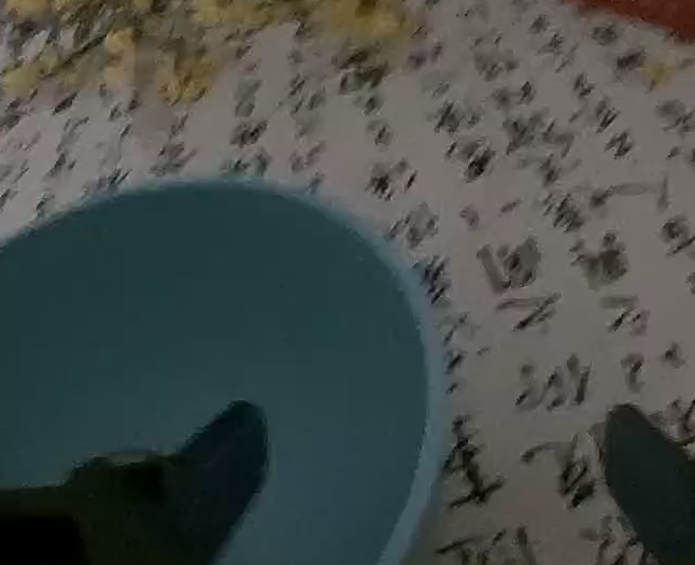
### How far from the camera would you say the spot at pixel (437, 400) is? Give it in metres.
about 0.134 m

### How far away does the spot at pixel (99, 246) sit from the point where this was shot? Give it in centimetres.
about 20.9 cm

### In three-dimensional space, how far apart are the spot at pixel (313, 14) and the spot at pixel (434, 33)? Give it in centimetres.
about 9.1 cm

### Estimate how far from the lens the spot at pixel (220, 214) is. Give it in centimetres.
about 20.0 cm

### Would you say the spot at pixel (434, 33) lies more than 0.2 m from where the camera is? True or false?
true

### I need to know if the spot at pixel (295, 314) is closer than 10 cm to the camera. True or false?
false

